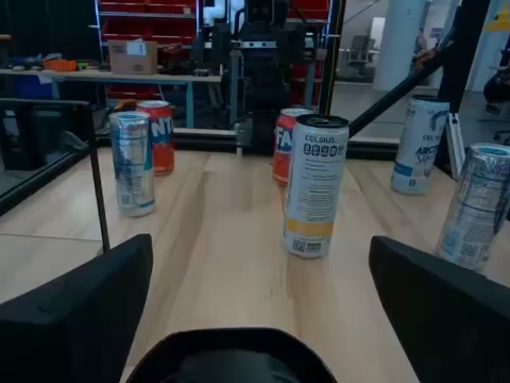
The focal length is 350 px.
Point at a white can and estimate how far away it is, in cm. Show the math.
Pixel: (426, 111)
Endpoints: (407, 194), (431, 97)
Size in the image = sqrt((431 - 407)^2 + (194 - 97)^2) = 100 px
True size ≈ 15.8 cm
Distance from the camera = focal length * true size / size in the image = 350 * 15.8 / 100 = 55.3 cm
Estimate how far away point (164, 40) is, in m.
3.574
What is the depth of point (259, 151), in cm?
74.0
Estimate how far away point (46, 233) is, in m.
0.432
